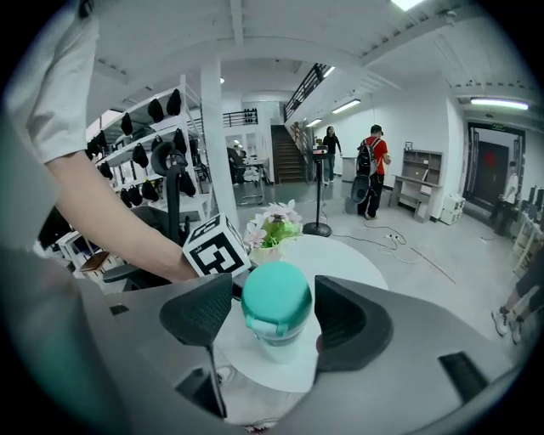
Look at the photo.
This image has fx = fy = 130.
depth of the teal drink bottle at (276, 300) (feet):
0.3
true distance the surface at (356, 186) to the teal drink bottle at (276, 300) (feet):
8.2
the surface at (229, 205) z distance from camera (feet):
6.4
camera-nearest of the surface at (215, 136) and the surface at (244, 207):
surface at (215, 136)
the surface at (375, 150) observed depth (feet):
5.4
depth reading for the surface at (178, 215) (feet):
1.8
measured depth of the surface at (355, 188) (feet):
6.7
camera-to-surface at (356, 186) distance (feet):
6.7
